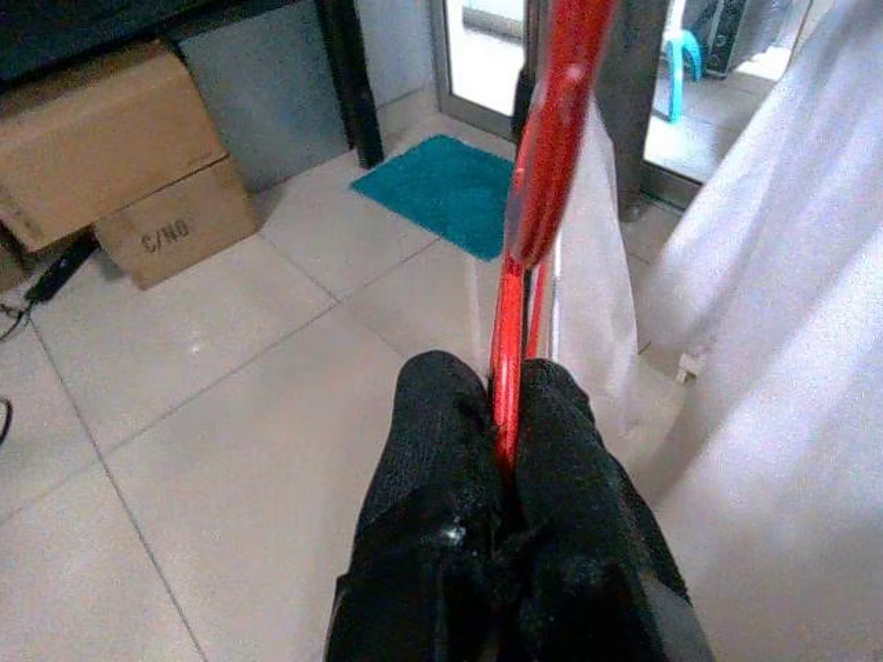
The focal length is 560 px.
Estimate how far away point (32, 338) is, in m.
1.202
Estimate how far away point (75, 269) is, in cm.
134.2
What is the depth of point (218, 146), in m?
1.204
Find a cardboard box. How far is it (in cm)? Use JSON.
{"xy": [163, 240], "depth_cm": 123.3}
